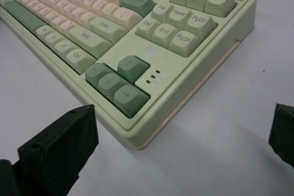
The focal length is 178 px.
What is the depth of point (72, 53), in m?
0.147
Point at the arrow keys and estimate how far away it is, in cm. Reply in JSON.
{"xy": [116, 80], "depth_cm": 12.0}
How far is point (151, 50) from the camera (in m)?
0.136
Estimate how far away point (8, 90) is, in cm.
18.3
